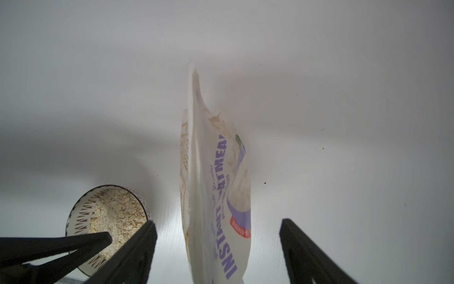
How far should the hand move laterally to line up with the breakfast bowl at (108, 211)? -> 183 mm left
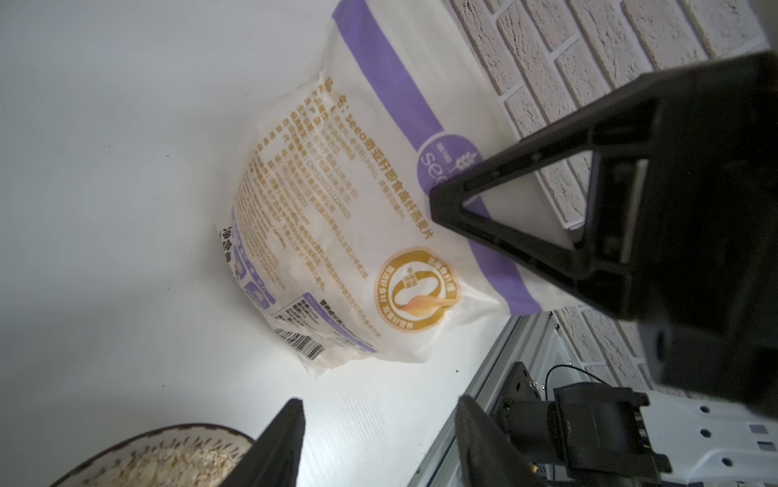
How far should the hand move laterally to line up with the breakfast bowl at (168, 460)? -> 101 mm left
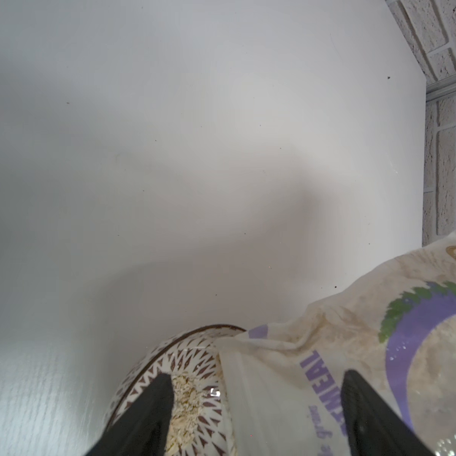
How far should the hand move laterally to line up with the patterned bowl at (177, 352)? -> 46 mm left
